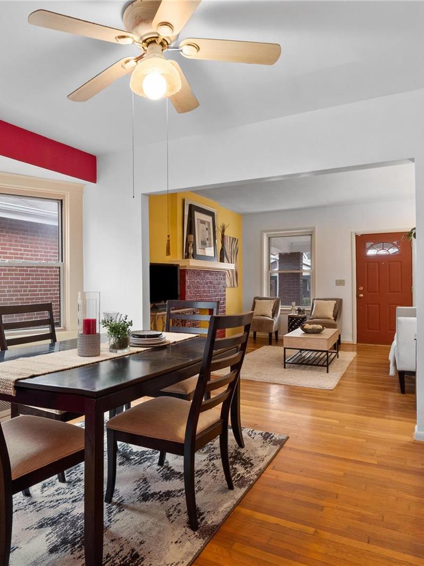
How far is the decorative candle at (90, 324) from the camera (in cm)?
233.7
